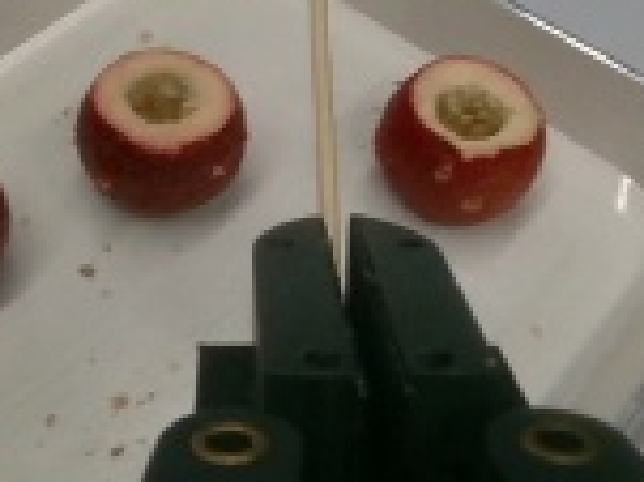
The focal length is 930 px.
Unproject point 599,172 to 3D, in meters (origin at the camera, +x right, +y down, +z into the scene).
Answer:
(0.056, -0.014, 0.193)

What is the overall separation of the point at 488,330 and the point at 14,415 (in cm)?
8.3

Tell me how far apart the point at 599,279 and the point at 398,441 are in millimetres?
116

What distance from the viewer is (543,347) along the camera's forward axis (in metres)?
0.168

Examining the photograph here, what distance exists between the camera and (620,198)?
19.0 cm

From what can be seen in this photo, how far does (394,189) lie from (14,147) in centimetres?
7.6

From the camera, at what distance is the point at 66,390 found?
151mm

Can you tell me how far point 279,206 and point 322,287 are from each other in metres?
0.094

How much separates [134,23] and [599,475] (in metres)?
0.166

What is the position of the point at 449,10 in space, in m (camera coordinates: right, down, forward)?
(0.027, -0.049, 0.201)

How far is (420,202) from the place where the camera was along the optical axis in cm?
17.5

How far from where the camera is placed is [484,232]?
0.181m

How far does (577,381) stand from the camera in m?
0.165

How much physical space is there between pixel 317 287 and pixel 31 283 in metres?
0.093

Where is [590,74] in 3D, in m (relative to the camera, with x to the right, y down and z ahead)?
(0.053, -0.033, 0.190)

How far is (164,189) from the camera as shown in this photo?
16.3cm

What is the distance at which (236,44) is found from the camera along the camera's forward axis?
203mm

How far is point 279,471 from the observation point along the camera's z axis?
62mm
